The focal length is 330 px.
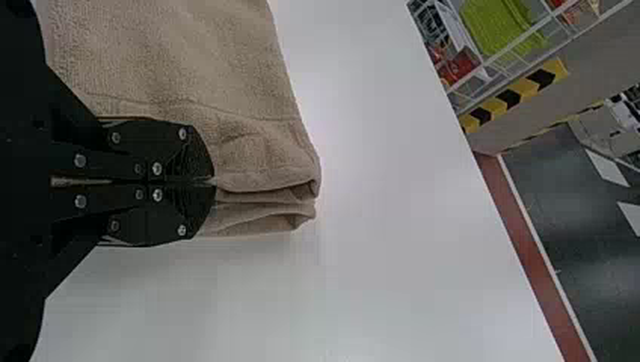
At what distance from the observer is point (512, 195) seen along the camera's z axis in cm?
272.0

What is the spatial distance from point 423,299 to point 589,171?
6.03 metres

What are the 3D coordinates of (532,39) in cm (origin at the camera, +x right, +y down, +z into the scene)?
(87.3, -58.9, 136.8)

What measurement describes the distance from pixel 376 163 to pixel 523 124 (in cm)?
244.0

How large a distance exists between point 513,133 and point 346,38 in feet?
8.05

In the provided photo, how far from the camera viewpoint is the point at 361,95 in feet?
1.27

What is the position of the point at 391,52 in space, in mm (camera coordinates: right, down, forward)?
(100, -192, 491)

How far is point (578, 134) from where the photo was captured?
5.68 m

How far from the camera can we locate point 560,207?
331.1 centimetres

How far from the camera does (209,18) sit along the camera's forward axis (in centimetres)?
27.0

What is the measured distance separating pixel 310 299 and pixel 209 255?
7.6 cm

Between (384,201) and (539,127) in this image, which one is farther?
(539,127)

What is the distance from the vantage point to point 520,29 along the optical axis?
1302 mm

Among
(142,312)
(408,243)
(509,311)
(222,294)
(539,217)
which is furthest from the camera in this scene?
(539,217)

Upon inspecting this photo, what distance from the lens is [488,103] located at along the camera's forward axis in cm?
204.0

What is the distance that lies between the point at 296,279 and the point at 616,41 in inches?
88.52

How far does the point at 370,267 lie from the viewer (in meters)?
0.28

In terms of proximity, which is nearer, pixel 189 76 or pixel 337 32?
pixel 189 76

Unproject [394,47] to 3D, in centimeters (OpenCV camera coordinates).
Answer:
(10.8, -20.5, 50.6)

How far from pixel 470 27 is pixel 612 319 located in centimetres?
289.4

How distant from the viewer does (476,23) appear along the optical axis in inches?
58.19

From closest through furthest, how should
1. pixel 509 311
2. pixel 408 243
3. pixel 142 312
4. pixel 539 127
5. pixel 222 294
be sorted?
pixel 142 312 < pixel 222 294 < pixel 408 243 < pixel 509 311 < pixel 539 127

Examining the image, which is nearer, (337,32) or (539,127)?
(337,32)
